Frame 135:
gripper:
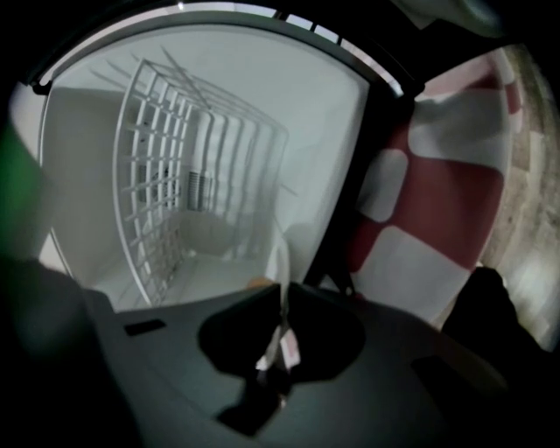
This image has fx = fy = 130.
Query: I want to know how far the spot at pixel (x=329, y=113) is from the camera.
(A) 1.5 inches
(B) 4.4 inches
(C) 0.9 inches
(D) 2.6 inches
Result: B
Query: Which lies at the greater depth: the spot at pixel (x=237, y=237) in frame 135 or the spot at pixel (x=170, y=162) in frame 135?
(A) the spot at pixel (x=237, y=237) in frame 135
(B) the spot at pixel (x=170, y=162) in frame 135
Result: A
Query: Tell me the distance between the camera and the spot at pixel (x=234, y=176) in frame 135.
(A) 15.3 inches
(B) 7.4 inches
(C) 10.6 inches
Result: C
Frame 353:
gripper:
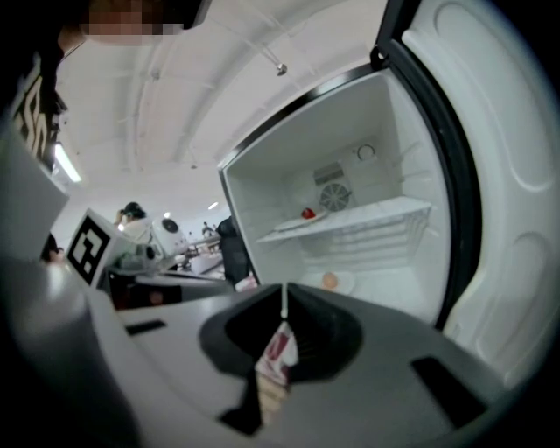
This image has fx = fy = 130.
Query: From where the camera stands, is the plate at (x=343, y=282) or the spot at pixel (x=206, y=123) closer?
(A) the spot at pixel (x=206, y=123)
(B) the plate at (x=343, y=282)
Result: B
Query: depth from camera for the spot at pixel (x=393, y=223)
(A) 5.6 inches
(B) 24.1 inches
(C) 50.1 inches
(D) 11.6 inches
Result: D
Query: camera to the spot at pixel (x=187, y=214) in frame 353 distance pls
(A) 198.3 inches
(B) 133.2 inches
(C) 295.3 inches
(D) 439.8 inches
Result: B
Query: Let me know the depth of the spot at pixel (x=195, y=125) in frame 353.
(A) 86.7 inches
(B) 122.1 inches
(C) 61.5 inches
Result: A
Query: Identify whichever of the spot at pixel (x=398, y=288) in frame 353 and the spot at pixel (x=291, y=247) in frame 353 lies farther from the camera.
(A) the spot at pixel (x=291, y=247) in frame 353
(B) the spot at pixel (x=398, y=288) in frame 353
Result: A
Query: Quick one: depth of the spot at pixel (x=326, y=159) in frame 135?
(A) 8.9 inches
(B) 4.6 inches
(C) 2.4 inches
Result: B
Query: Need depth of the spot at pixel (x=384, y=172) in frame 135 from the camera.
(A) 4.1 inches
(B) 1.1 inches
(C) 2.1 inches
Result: A
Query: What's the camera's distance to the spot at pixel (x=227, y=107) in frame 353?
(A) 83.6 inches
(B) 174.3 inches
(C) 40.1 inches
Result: A
